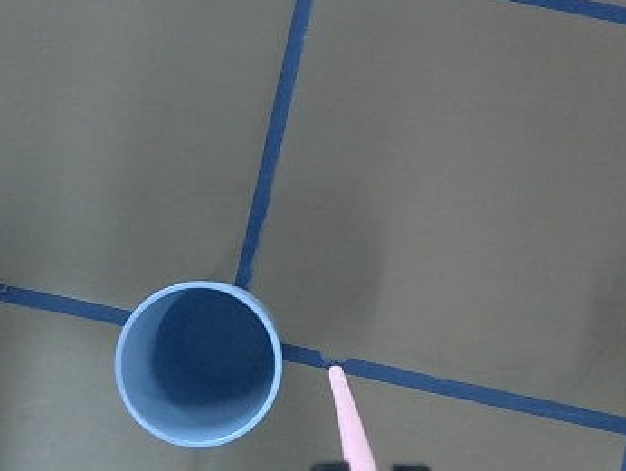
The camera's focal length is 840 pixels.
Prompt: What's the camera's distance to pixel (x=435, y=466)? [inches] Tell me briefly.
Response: The distance between the lens and pixel (x=435, y=466) is 20 in.

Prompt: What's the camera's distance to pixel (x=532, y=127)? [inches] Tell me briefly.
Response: The distance between the lens and pixel (x=532, y=127) is 20 in.

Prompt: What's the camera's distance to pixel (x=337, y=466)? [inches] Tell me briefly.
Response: The distance between the lens and pixel (x=337, y=466) is 6 in.

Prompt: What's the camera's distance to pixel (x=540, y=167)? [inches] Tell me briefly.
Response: The distance between the lens and pixel (x=540, y=167) is 20 in.

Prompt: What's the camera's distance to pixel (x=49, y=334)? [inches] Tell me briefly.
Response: The distance between the lens and pixel (x=49, y=334) is 20 in.

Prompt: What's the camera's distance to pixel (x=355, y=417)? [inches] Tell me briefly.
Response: The distance between the lens and pixel (x=355, y=417) is 8 in.

